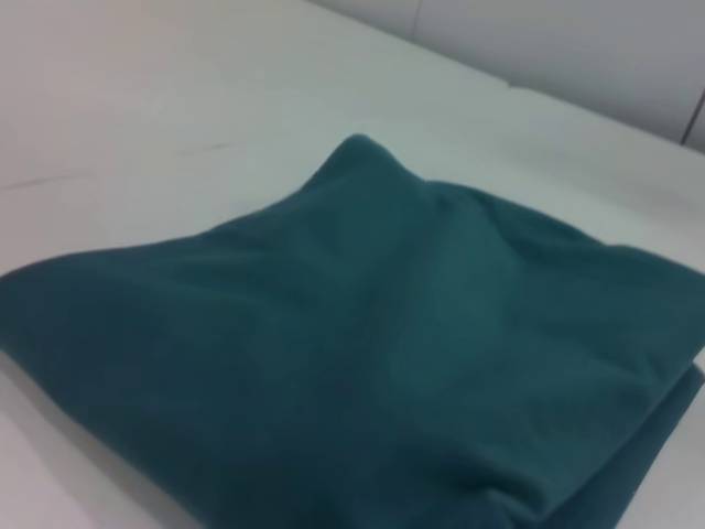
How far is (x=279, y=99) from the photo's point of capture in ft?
2.025

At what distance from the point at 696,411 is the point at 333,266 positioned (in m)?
0.186

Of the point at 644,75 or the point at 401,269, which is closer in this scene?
the point at 401,269

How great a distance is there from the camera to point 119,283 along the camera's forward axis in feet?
0.936

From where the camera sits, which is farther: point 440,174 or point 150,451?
point 440,174

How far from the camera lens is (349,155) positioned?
0.380 metres

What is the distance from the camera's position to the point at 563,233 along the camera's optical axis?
0.370 m

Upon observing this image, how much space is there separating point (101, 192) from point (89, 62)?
0.249 metres

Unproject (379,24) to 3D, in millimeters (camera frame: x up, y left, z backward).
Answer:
(342, -48, -943)

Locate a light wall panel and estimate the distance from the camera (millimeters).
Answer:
(573, 56), 789 millimeters

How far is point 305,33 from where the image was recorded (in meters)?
0.838

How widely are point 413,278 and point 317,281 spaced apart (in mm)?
42

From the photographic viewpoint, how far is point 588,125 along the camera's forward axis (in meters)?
0.721

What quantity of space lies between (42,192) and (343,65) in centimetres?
43.5

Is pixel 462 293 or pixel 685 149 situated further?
pixel 685 149

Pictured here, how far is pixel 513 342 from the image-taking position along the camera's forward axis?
0.283 metres

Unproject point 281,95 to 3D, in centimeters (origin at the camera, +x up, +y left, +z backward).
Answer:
(16.2, 6.0, -62.7)

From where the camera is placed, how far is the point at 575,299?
0.319 m
